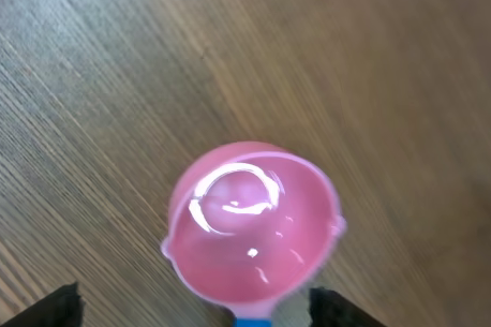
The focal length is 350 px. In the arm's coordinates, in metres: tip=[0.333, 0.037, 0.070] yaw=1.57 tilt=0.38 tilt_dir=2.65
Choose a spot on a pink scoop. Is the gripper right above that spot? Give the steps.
Pink scoop: pixel (258, 224)
Spot straight below the gripper: (174, 238)
Offset right in the image ≈ 0.042 m
Offset up in the image ≈ 0.004 m
Image right, in the arm's axes = (cos(yaw), sin(yaw)) = (cos(1.57), sin(1.57)) = (0.001, 1.000)
Image up, in the arm's axes = (-sin(yaw), cos(yaw)) = (-1.000, 0.001)
Move = offset right × image right + offset up × image up = 0.042 × (0.001, 1.000) + 0.004 × (-1.000, 0.001) = (-0.004, 0.042) m
Target = tip + move = (0.333, 0.037) + (-0.004, 0.042) = (0.329, 0.079) m
Length of the move = √((-0.004)² + 0.042²) = 0.042 m
Lined up (within 0.02 m)? 0.042 ≥ 0.02, so no
